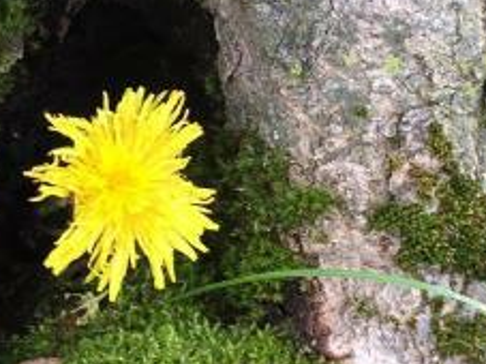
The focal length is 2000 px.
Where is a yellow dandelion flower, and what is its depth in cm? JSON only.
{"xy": [125, 189], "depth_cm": 35.2}
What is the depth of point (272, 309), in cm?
37.6
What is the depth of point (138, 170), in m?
0.35
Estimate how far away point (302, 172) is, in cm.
36.3
